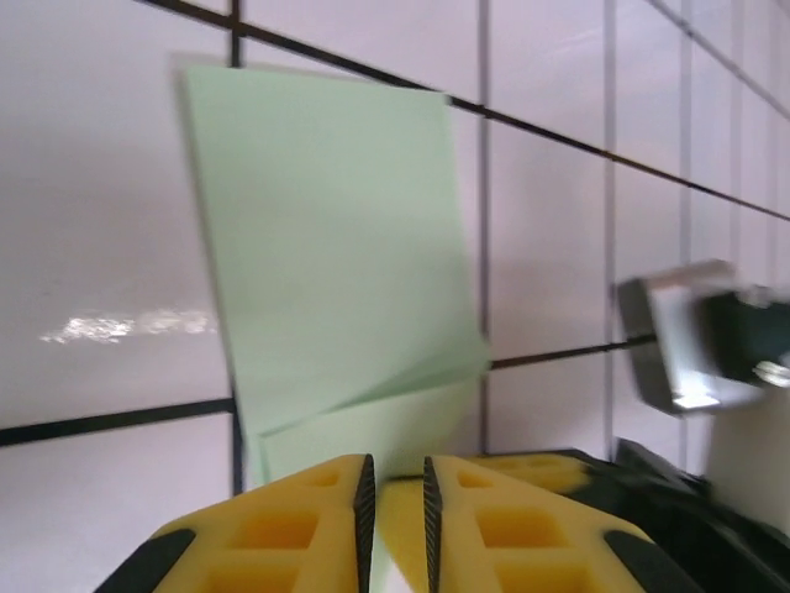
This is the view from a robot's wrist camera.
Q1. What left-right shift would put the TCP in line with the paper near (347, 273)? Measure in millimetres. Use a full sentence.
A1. The left-right offset of the paper near (347, 273) with respect to the end effector is 16 millimetres left.

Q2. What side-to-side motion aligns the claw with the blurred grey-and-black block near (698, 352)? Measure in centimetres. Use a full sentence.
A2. The lateral offset of the blurred grey-and-black block near (698, 352) from the gripper fingertips is 8.1 centimetres right.

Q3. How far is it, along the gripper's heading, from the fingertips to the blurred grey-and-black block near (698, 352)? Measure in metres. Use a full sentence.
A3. Along where the gripper points, the separation between its tips and the blurred grey-and-black block near (698, 352) is 0.042 metres.

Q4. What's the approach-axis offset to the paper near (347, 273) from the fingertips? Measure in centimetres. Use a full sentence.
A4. Projected onto the approach axis, the distance from the fingertips to the paper near (347, 273) comes to 7.1 centimetres.

